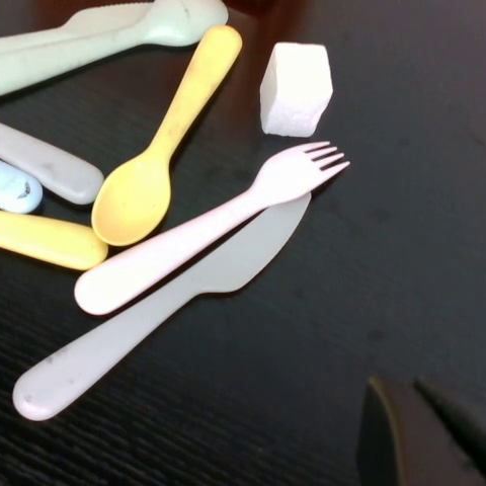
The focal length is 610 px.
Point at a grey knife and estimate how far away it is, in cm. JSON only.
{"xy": [58, 380], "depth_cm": 25.5}
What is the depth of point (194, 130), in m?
0.327
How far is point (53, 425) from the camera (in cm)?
25.3
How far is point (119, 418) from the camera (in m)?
0.256
